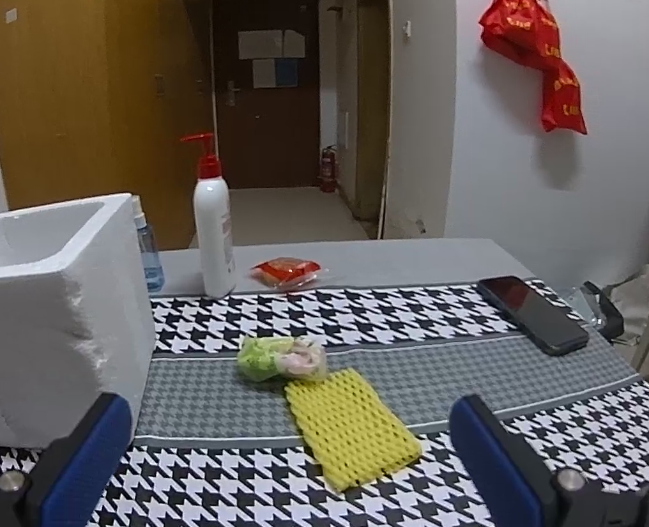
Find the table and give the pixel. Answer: x=225, y=509
